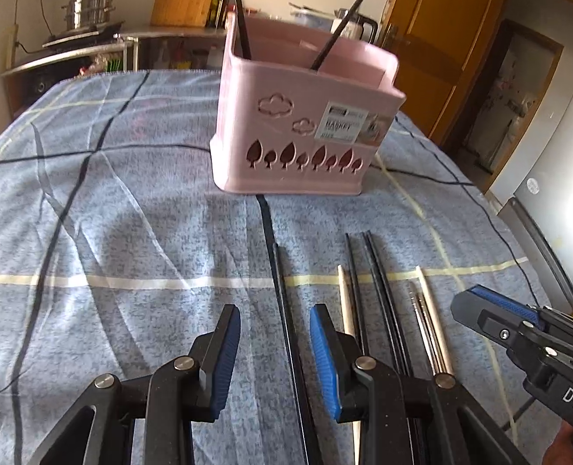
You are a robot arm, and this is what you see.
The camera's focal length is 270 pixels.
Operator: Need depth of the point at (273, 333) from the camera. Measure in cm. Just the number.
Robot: 14.6
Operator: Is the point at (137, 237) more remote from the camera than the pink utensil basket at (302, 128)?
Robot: nope
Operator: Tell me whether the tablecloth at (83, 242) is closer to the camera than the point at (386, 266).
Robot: yep
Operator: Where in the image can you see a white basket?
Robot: not found
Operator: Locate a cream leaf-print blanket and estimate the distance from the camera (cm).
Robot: no cream leaf-print blanket in this image
